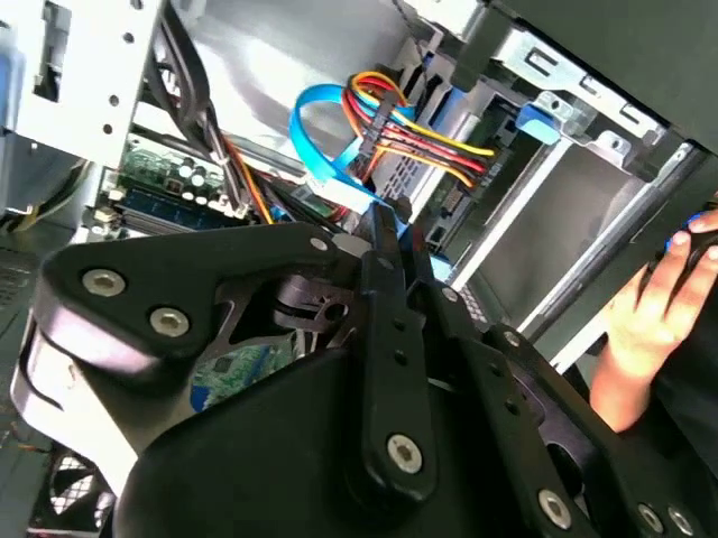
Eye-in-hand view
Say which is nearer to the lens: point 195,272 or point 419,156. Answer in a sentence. Point 195,272 is closer.
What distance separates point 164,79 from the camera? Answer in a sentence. I'd estimate 20.3 cm.
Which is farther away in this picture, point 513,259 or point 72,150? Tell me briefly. Probably point 513,259.
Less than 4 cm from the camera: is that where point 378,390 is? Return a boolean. False
